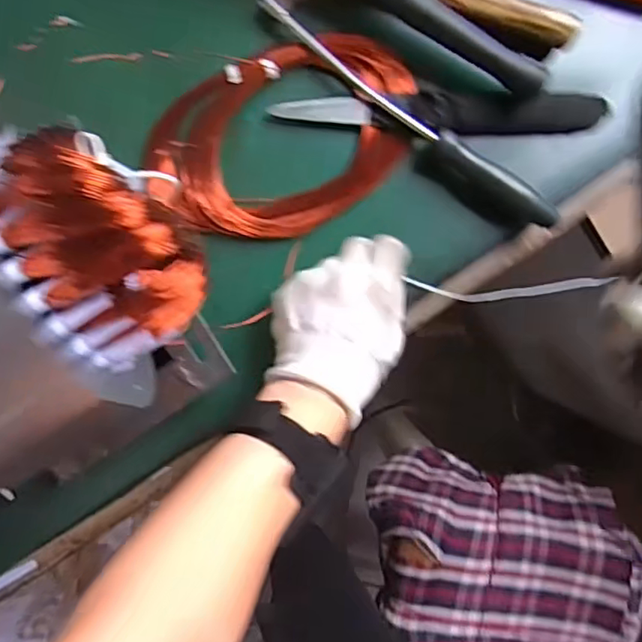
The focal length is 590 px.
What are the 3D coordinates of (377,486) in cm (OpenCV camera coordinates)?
(7.4, 21.7, 78.9)

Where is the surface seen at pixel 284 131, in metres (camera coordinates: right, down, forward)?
(-0.025, -0.132, 0.403)

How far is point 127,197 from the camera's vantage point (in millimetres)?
231

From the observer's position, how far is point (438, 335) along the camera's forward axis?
1.294 meters

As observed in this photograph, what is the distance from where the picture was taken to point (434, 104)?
0.394 m

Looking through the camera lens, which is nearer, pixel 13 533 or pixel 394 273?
pixel 394 273

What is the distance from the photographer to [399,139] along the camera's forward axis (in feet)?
1.334

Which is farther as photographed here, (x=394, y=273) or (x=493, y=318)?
(x=493, y=318)

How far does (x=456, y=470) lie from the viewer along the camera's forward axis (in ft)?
2.756

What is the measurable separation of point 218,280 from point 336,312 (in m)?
0.097

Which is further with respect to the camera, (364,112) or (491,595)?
(491,595)

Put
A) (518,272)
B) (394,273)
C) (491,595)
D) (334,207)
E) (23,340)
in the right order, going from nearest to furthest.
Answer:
1. (23,340)
2. (394,273)
3. (334,207)
4. (518,272)
5. (491,595)

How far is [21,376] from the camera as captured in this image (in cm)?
23.5

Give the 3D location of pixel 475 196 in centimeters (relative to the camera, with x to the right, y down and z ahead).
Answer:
(10.9, -8.8, 41.2)

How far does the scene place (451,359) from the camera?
1294 mm

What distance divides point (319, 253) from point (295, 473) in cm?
16.1

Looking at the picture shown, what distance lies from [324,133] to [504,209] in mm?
137

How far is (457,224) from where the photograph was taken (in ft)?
1.369

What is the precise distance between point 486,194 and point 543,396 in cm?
89.9

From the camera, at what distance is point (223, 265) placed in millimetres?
403

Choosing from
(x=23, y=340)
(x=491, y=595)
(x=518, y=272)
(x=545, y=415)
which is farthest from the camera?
(x=545, y=415)

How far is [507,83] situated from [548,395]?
934 mm

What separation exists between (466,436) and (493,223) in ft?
3.111
